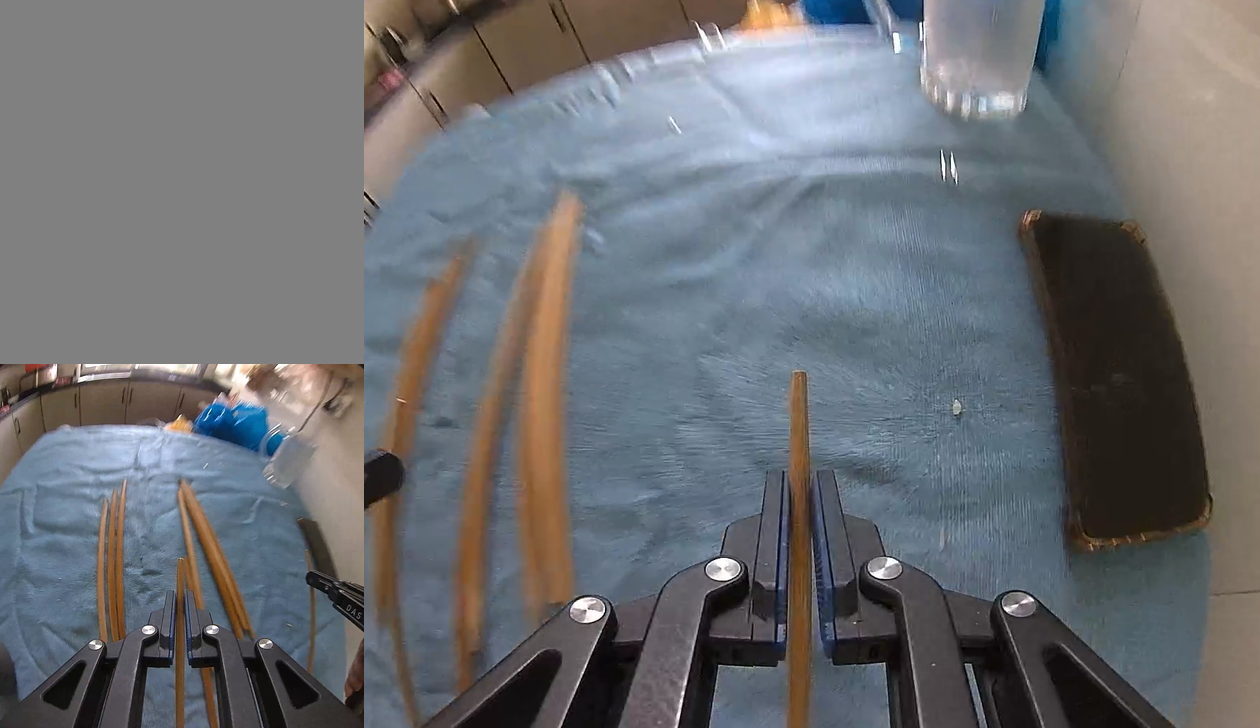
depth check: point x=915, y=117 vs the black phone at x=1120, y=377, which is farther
Point x=915, y=117.
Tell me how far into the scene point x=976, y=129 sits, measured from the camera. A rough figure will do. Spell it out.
Twenty-four centimetres.
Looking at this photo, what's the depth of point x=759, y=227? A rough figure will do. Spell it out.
Twenty-one centimetres.
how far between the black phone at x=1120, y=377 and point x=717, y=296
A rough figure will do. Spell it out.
Eighteen centimetres.
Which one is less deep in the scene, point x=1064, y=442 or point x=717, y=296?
Point x=1064, y=442.
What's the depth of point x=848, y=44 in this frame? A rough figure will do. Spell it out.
Thirty centimetres.
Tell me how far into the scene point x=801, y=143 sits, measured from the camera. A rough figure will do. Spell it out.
Twenty-four centimetres.
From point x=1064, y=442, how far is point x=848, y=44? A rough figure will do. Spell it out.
Thirty-four centimetres.
